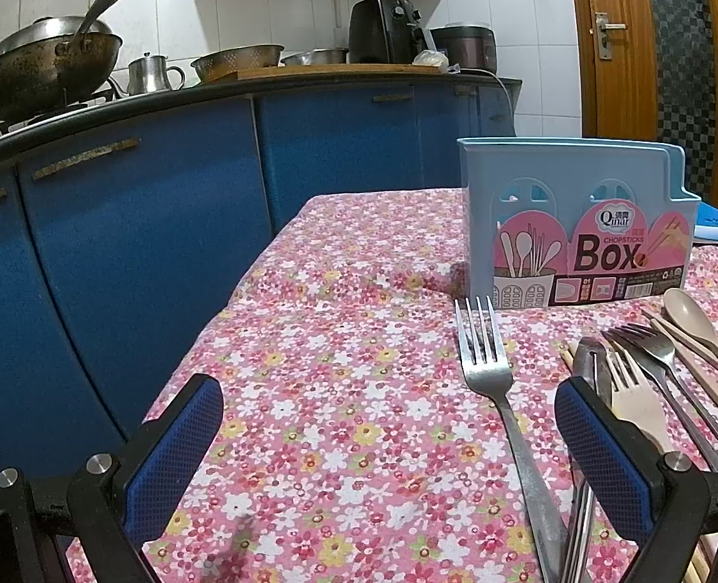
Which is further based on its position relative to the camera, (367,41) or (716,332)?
(367,41)

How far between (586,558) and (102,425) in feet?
1.961

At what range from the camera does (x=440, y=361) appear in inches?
8.47

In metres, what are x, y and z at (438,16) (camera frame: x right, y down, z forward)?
(0.328, -1.207, 1.405)

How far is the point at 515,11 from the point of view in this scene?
3.939 feet

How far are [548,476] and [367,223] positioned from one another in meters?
0.354

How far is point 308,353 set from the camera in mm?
239

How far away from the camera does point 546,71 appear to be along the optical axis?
4.110 ft

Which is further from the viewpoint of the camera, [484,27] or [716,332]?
[484,27]

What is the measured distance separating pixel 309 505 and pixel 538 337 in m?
0.159

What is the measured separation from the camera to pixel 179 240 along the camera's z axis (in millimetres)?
526

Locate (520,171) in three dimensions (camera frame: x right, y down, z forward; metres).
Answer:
(0.098, -0.073, 0.220)

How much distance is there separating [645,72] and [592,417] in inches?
58.63

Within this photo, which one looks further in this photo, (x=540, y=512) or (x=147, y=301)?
(x=147, y=301)

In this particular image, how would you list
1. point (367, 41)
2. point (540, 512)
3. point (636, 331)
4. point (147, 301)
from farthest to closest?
1. point (367, 41)
2. point (147, 301)
3. point (636, 331)
4. point (540, 512)

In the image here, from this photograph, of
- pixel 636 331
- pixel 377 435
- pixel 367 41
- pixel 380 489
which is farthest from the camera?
pixel 367 41

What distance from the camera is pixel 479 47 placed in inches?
47.08

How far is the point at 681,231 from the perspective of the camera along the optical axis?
21.7 cm

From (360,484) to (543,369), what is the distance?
0.379 ft

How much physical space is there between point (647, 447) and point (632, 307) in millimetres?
207

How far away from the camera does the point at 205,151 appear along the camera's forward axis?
20.53 inches

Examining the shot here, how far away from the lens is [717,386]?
143mm

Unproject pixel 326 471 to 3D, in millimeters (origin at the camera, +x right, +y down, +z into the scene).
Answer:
(-15, 78, 160)
